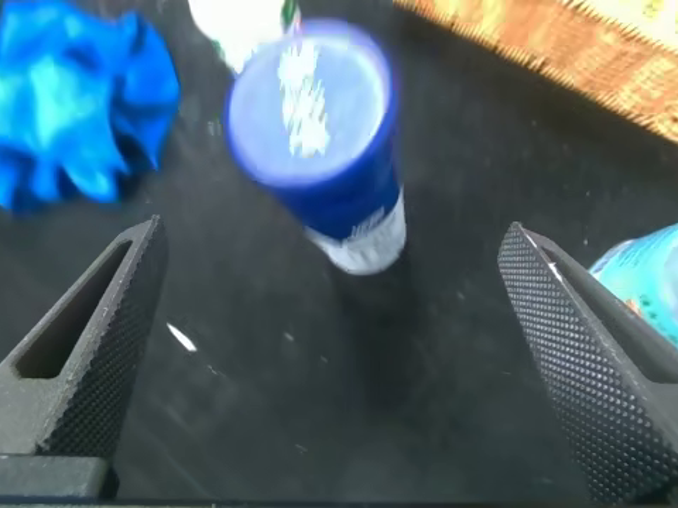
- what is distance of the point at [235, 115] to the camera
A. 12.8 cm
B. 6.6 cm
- A.
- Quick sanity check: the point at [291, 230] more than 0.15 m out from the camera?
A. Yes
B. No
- A.
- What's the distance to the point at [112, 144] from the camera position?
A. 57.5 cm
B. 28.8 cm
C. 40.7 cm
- B.
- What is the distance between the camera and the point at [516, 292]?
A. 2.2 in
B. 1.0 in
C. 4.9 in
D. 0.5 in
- C.
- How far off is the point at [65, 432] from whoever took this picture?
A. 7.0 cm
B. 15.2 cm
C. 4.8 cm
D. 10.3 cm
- A.
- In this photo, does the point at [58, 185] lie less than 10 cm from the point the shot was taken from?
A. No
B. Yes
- A.
